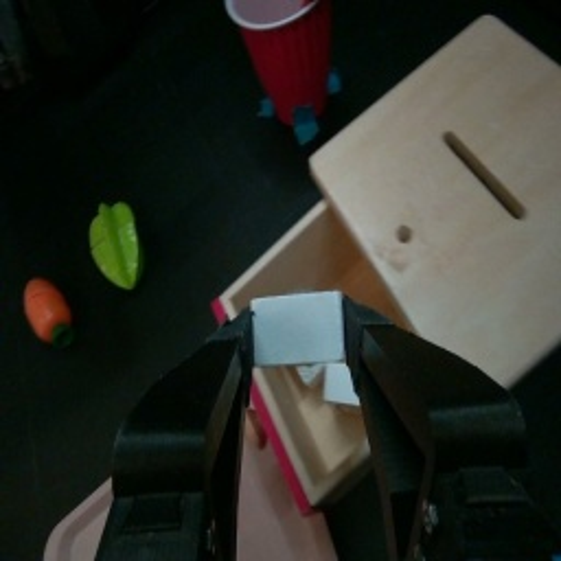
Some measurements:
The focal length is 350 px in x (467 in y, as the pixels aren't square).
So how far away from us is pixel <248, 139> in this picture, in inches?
Close to 15.7 inches.
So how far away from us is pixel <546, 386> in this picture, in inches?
Close to 10.1 inches.
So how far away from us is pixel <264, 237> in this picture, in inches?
Close to 13.8 inches.
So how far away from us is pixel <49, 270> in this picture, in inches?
Close to 16.1 inches.
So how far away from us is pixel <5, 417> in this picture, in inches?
Close to 13.8 inches.
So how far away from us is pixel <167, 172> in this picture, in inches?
Close to 16.3 inches.
